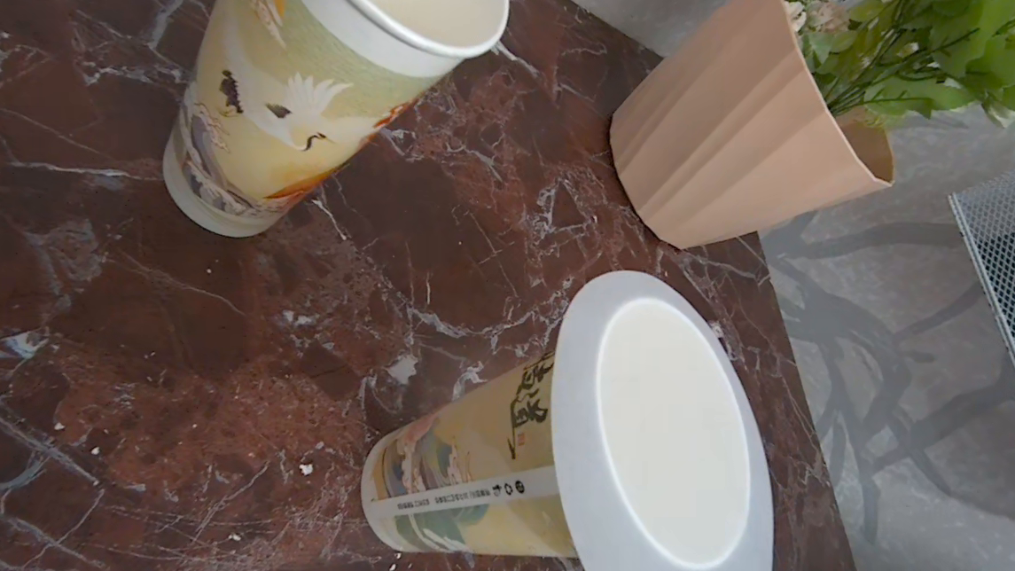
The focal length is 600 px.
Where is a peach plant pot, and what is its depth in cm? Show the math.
Location: (731, 147)
Endpoints: (619, 178), (814, 82)
Span in the image = √((814 − 619)² + (178 − 82)²) = 217 px
Physical span ≈ 17.6 cm
Distance from the camera = focal length × physical span / span in the image = 600 × 17.6 / 217 = 48.7 cm
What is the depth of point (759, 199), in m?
0.501
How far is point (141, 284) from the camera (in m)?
0.267
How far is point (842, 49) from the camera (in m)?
0.485
